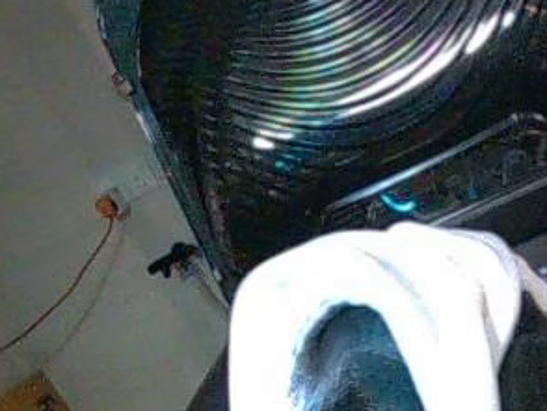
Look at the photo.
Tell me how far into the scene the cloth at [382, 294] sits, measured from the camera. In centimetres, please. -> The cloth at [382, 294] sits about 7.3 cm away.
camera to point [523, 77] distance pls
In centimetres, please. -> Point [523, 77] sits about 64.3 cm away.
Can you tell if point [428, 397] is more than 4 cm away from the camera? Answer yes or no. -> yes
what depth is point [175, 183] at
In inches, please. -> I'd estimate 34.0 in.
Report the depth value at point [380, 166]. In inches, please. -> Depth: 29.3 in.
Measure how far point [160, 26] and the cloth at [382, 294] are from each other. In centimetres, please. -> I'd say 73.6 cm.
